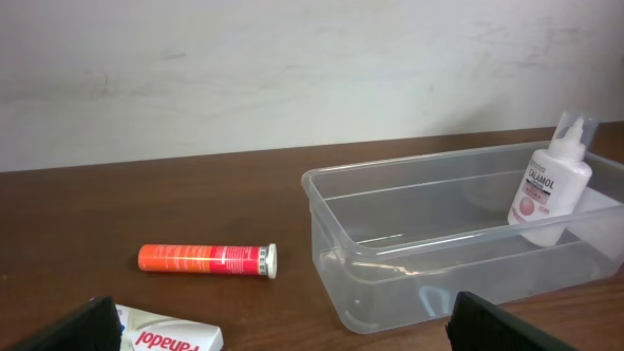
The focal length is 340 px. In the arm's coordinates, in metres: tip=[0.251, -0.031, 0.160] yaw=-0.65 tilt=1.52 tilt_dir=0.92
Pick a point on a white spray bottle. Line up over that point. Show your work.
White spray bottle: pixel (558, 173)
Spot straight below the gripper: below the picture
Error right in the picture ~ 0.283 m
Error up in the picture ~ 0.254 m
Picture right, in the arm's axes = (cos(yaw), sin(yaw)) = (cos(-0.65), sin(-0.65)) = (0.796, -0.605)
Picture up, in the arm's axes = (-sin(yaw), cos(yaw)) = (0.605, 0.796)
Move = error right * picture right + error up * picture up = 0.283 * (0.796, -0.605) + 0.254 * (0.605, 0.796) = (0.379, 0.031) m
Goal = tip + move = (0.251, -0.031) + (0.379, 0.031) = (0.630, 0.000) m
Length of the move = sqrt(0.379**2 + 0.031**2) = 0.380 m
Already lined up (within 0.02 m)? 0.380 >= 0.02, so no
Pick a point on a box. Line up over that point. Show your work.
Box: pixel (171, 347)
Spot straight below the gripper: below the picture
Error right in the picture ~ -0.085 m
Error up in the picture ~ 0.095 m
Picture right, in the arm's axes = (cos(yaw), sin(yaw)) = (cos(-0.65), sin(-0.65)) = (0.796, -0.605)
Picture up, in the arm's axes = (-sin(yaw), cos(yaw)) = (0.605, 0.796)
Move = error right * picture right + error up * picture up = -0.085 * (0.796, -0.605) + 0.095 * (0.605, 0.796) = (-0.010, 0.127) m
Goal = tip + move = (0.251, -0.031) + (-0.010, 0.127) = (0.241, 0.096) m
Length of the move = sqrt((-0.010)**2 + 0.127**2) = 0.127 m
Already lined up (within 0.02 m)? 0.127 >= 0.02, so no
